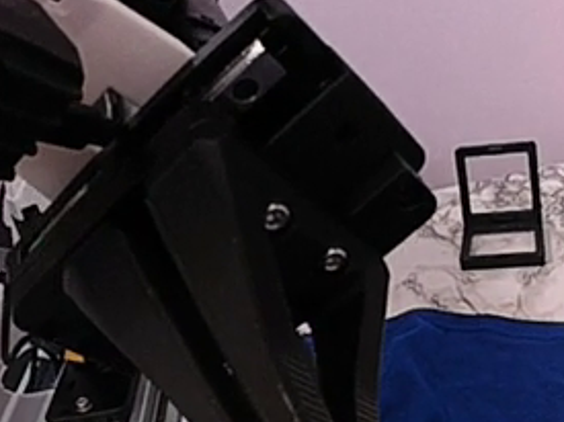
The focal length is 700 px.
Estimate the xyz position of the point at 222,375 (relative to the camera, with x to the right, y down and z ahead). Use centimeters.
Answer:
(-1.1, 3.0, 12.4)

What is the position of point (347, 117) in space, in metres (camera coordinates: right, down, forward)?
(0.015, -0.021, 0.159)

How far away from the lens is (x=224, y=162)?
13.2 cm

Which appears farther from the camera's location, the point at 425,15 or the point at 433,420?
the point at 425,15

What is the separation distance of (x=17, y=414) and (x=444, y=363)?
1.099 feet

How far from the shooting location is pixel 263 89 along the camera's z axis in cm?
15.5

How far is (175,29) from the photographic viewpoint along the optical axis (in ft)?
0.658

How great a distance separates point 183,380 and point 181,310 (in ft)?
0.047

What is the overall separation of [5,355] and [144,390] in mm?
176

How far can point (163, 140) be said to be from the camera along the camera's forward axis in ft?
0.476

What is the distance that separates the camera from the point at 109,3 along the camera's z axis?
145 millimetres

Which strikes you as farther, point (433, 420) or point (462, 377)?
point (462, 377)

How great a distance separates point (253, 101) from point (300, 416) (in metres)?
0.073

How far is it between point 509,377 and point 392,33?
0.409 meters

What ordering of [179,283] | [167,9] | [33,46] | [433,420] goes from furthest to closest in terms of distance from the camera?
[433,420] → [167,9] → [179,283] → [33,46]

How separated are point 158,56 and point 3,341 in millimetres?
548

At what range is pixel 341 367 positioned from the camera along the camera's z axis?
141 mm

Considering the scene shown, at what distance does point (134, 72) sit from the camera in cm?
15.7

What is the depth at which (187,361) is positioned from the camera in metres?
0.124

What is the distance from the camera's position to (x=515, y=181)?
661 millimetres

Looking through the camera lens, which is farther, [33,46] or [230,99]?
[230,99]

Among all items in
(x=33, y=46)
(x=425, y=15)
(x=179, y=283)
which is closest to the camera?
(x=33, y=46)

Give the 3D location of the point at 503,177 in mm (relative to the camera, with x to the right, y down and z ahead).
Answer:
(192, -31, 588)
